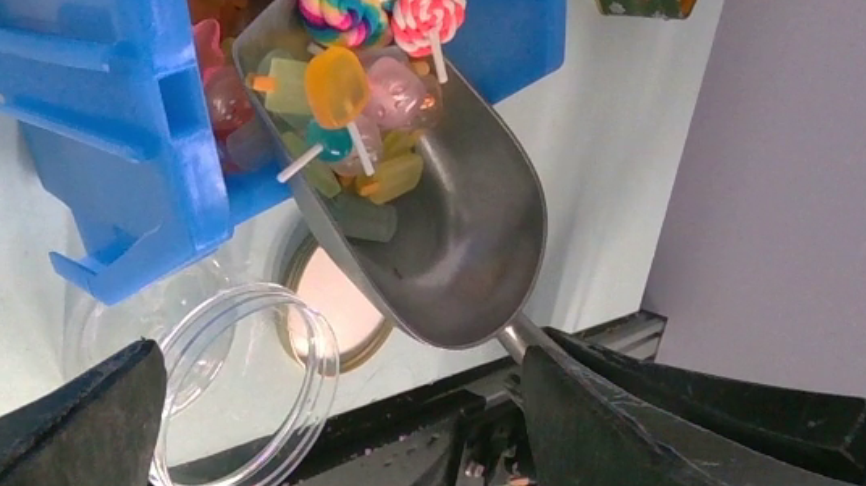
what is distance of the blue bin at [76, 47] to the camera about 136 millimeters
How much distance separates the camera from the metal scoop? about 259 millimeters
State whether the blue bin appears left or right of the gripper. left
What's the horizontal offset of the metal scoop from the tool tip in this view? right: 39 millimeters
